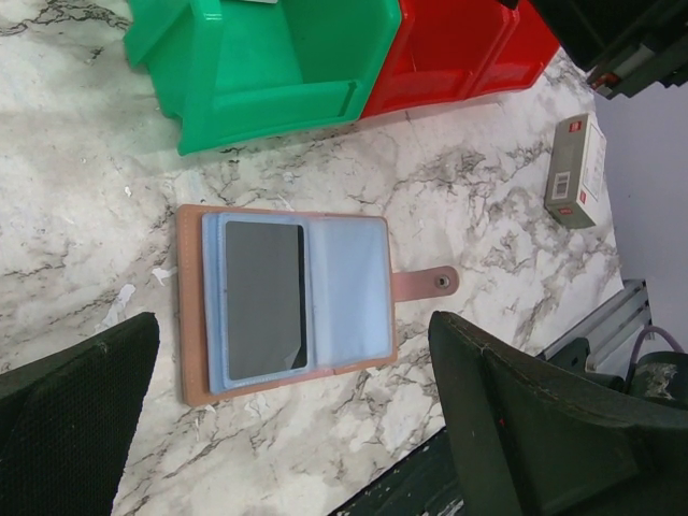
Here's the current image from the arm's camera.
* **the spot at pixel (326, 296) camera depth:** 29.1 cm
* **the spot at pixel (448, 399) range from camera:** 13.2 cm
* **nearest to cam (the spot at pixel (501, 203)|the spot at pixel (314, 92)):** the spot at pixel (314, 92)
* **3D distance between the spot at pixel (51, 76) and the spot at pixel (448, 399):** 21.5 cm
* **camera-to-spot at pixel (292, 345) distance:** 27.2 cm
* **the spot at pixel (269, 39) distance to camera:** 28.4 cm
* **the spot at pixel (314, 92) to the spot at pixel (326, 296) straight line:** 11.9 cm
